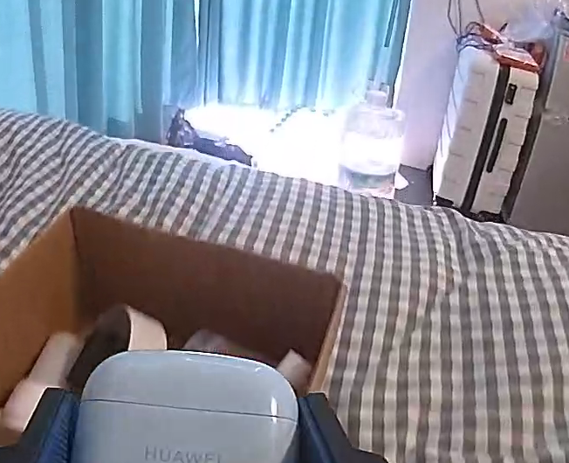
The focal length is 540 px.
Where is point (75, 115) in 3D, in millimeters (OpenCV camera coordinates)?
(-611, -353, 1495)

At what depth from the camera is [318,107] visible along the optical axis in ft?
8.115

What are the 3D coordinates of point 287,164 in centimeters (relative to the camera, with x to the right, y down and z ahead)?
(1.3, -23.4, 189.0)

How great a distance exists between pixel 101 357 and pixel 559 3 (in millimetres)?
2219

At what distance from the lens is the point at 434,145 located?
2.334 m

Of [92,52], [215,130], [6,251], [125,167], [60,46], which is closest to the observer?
[6,251]

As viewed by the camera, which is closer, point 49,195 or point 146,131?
point 49,195

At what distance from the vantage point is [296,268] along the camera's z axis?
0.367 meters

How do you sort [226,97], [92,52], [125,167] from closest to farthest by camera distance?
[125,167], [92,52], [226,97]

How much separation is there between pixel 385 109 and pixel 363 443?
1.559m

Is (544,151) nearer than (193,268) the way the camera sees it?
No

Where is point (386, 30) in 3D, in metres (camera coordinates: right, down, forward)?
(0.475, -0.886, 2.259)

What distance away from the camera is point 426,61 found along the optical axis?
86.45 inches

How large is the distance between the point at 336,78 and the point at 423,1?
0.553 meters

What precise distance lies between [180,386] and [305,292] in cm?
27.2

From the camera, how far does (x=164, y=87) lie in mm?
2032

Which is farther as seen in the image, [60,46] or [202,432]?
[60,46]

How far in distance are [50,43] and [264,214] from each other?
102.9 centimetres

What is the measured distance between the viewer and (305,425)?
10.4 cm

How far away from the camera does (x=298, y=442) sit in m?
0.106

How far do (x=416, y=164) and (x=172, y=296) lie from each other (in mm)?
2145

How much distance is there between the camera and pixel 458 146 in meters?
1.917

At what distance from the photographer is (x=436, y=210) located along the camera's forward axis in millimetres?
657
